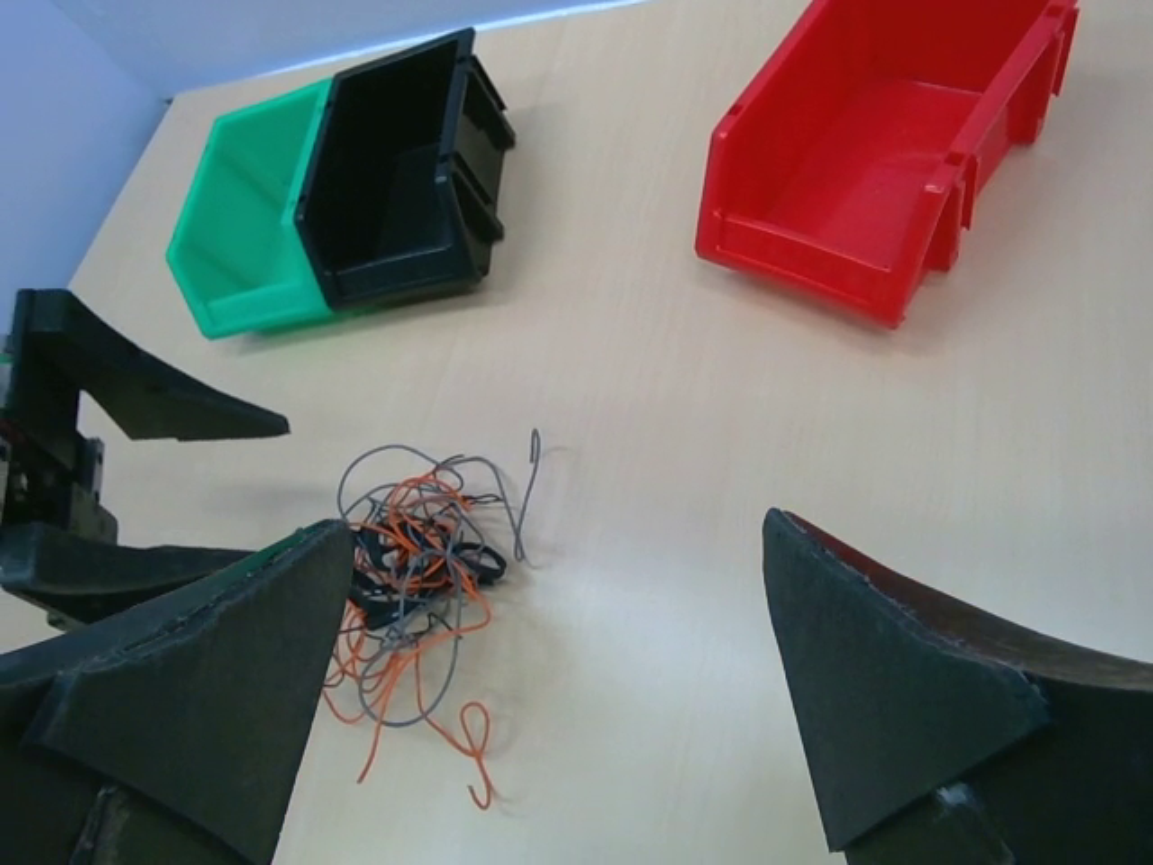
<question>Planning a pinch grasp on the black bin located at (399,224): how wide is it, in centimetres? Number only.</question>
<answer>16.7</answer>
